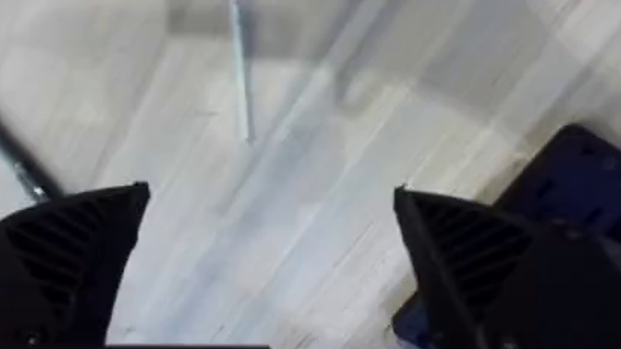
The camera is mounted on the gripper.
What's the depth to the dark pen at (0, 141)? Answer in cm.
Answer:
35.9
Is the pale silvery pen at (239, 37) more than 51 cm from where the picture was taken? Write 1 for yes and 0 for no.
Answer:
0
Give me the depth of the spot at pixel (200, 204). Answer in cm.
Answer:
39.2
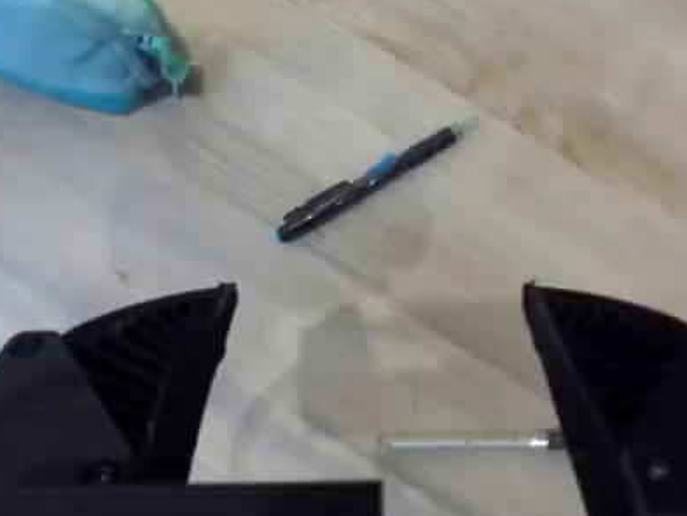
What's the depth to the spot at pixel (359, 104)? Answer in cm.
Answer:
41.2
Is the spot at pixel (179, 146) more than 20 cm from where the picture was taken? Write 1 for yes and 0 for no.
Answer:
1
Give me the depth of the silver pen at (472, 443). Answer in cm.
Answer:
39.5
